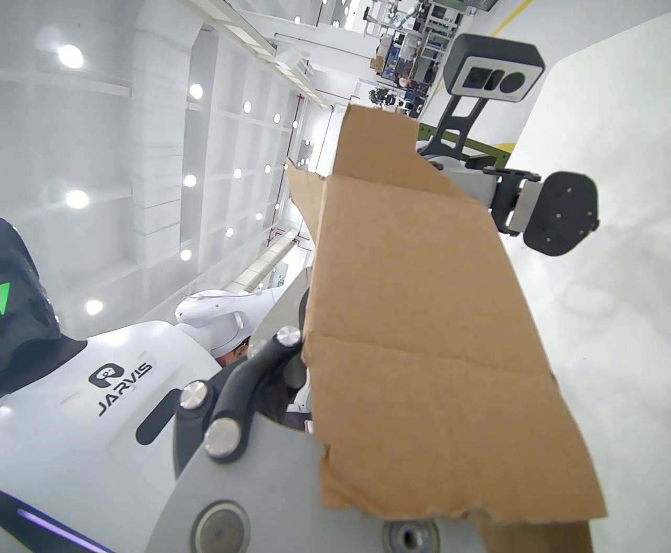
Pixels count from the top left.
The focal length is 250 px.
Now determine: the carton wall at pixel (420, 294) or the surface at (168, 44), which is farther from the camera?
the surface at (168, 44)
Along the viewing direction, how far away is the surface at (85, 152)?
3.45 metres
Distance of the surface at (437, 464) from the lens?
0.05 metres
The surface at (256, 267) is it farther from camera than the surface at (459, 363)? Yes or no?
yes
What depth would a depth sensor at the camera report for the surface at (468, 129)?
0.25 metres
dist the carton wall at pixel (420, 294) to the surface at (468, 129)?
0.25 metres
